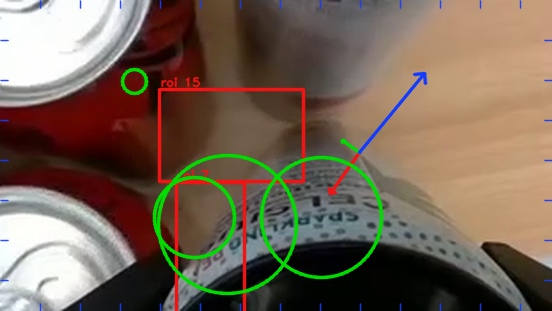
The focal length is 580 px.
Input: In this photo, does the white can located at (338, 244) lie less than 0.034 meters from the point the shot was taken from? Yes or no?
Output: no
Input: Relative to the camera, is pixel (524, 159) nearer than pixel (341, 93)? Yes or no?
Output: no
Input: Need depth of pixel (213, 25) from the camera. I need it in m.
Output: 0.239 meters
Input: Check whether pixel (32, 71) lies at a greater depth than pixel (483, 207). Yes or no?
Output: no
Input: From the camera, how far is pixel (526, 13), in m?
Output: 0.245 meters
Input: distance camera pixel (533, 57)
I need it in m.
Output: 0.243 meters
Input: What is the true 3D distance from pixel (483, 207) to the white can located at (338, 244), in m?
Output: 0.185 meters
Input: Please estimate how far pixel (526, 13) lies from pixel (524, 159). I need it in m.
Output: 0.062 meters
